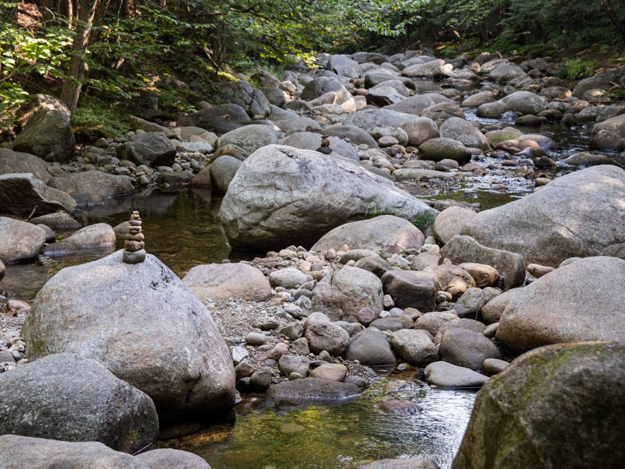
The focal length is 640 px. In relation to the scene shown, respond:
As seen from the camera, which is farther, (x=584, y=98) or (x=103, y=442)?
(x=584, y=98)

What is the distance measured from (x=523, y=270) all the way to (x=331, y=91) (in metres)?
16.4

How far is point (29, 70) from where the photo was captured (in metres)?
12.0

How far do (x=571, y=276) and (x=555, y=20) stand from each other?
88.8 ft

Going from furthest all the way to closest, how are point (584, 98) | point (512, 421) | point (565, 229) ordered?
point (584, 98) → point (565, 229) → point (512, 421)

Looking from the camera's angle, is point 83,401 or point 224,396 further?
point 224,396

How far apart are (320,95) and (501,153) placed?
9350 millimetres

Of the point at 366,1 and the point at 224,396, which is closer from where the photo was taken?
the point at 224,396

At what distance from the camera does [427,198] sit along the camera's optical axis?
11.1m

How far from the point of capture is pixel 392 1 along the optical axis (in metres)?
11.4

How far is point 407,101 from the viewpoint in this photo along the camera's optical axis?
67.0 feet

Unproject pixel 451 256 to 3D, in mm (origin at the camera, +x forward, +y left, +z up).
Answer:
(7268, -1592, -251)

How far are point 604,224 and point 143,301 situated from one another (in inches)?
203

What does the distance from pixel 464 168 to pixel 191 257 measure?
738 centimetres

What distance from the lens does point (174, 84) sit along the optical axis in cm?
1779

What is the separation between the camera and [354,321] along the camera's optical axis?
593 cm

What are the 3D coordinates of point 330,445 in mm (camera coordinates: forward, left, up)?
(3974, -111, -1318)

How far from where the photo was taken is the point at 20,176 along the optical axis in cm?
938

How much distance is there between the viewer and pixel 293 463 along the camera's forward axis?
3.77 metres

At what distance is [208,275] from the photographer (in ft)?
21.4

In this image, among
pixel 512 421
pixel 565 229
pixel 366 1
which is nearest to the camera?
pixel 512 421

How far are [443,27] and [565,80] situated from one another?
645 inches

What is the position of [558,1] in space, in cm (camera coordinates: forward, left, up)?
(2530, -982, 930)
